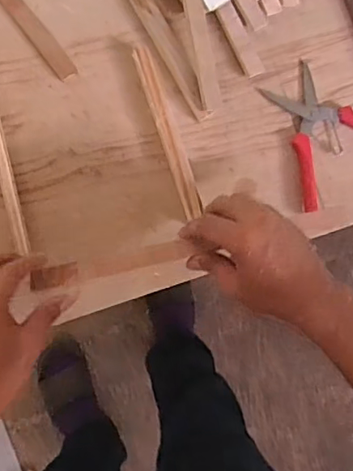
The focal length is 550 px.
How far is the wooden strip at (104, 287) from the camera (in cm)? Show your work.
Opposite edges: (10, 310), (189, 249)
Physical size: about 18.6 cm
Size in pixels = sqrt((189 - 10)^2 + (310 - 249)^2) = 189 px
Distance from the camera = focal length * physical size / size in pixels = 550 * 18.6 / 189 = 54.1 cm
